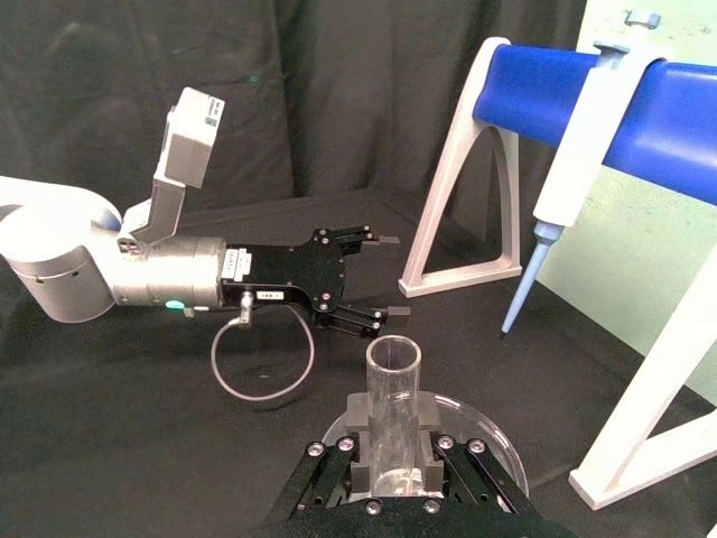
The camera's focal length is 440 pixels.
Prompt: Say the depth of the test tube @ (392, 387). [millimeters]
Response: 135

Prompt: Work out how far the point at (466, 117) is from the camera's viewpoint. [millimeters]
Response: 439

Prompt: How far is the point at (398, 294) from me, looking through this camera, in millimeters?
Response: 534

Prompt: The point at (595, 232) and the point at (565, 369): which of them is farther from the lens?
Response: point at (595, 232)

Prompt: Find which of the point at (666, 179) and the point at (464, 395) lies farther from the camera.
Response: point at (464, 395)

Prompt: Could you check if the point at (486, 102) is closer to the camera than 290 mm? Return a boolean.
Response: false

